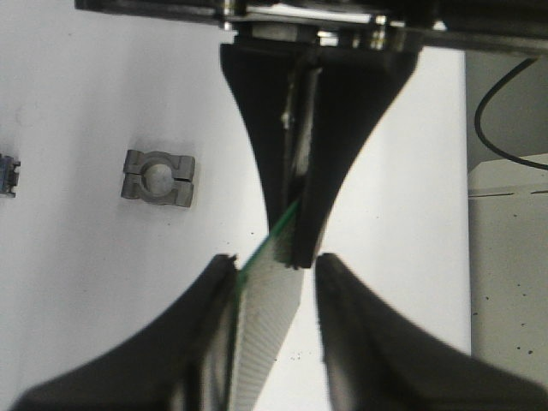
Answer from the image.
Query: What is the distance between the camera and point (411, 291)?
Result: 31.1cm
Query: Along the viewing direction, how far away is point (279, 243)?
Result: 12.1cm
Query: How far do you reckon point (198, 47) is from point (324, 110)?
Result: 26.9cm
Query: Could you estimate how far point (324, 110) is from the camera?
Result: 11.1cm
Query: How far does the camera sit from point (273, 295)?
Result: 12.8cm
Query: Taking depth into account, what's the distance between point (279, 243) and point (128, 275)?
Result: 22.7cm
Query: Need depth of point (70, 68) from the camera.
Result: 34.6cm
Query: how far away is point (198, 47) from the camera in this shot
Result: 35.1cm
